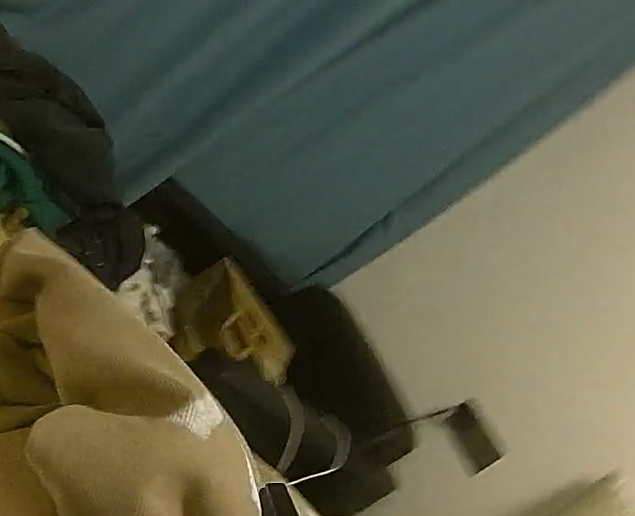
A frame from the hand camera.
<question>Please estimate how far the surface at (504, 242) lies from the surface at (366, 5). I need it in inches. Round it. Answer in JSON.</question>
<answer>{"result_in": 27}</answer>
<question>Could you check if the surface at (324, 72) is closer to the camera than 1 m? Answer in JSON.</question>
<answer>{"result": false}</answer>
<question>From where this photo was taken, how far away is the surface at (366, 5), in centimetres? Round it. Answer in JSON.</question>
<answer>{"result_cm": 133}</answer>
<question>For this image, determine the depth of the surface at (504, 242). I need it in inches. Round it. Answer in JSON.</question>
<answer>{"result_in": 67}</answer>
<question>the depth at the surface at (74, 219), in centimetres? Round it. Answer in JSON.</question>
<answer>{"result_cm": 109}</answer>
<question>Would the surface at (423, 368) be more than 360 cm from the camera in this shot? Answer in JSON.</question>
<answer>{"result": false}</answer>
